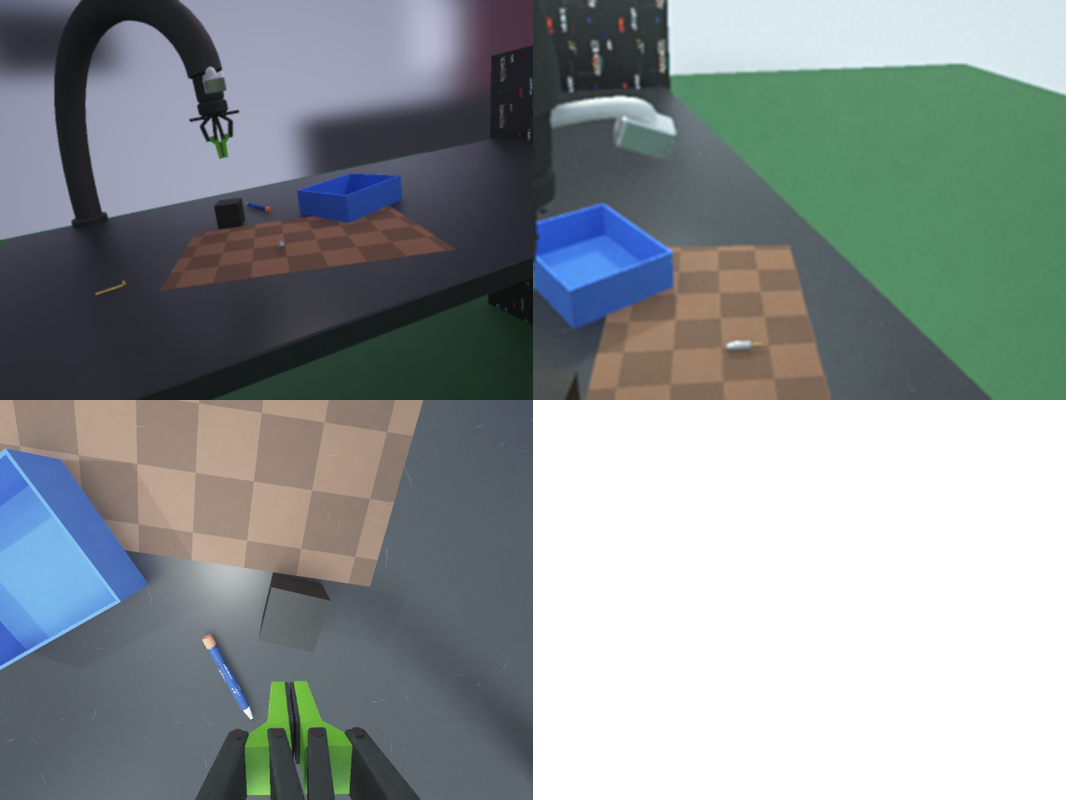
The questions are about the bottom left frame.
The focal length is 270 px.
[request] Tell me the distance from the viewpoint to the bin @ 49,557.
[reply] Approximately 10.6 inches.
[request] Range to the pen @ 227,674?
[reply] Approximately 11.7 inches.
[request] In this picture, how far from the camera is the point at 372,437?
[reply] Approximately 8.8 inches.
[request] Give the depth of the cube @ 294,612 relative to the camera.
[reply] Approximately 8.9 inches.
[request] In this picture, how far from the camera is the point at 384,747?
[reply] Approximately 13.2 inches.
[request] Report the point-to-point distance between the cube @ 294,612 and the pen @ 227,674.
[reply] Approximately 4.7 inches.
